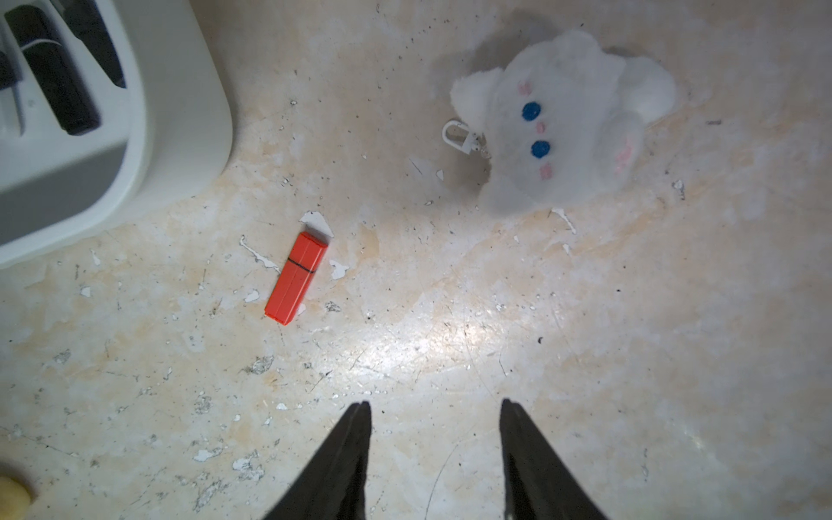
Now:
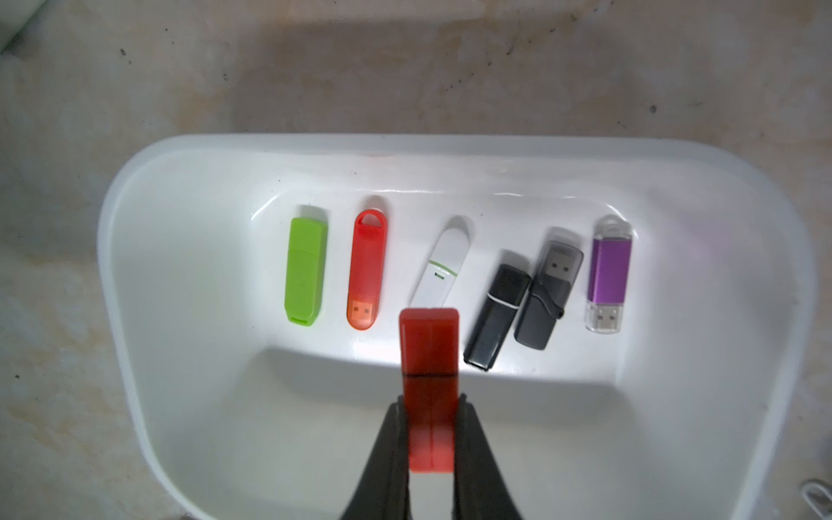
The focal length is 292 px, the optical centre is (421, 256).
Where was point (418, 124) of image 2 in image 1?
out of view
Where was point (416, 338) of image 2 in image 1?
moved
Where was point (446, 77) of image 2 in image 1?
out of view
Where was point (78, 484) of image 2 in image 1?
out of view
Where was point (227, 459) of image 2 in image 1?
out of view
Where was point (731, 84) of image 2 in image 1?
out of view
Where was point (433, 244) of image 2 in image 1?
out of view
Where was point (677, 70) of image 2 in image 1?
out of view
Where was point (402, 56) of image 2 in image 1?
out of view
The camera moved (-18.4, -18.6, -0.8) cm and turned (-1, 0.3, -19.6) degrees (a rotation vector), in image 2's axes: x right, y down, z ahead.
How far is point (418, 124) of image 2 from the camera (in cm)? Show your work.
Match in image 1: out of view, so can't triangulate
Depth: about 14.8 cm
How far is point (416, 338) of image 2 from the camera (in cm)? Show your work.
Match in image 1: it moved, so can't triangulate
Depth: about 7.7 cm
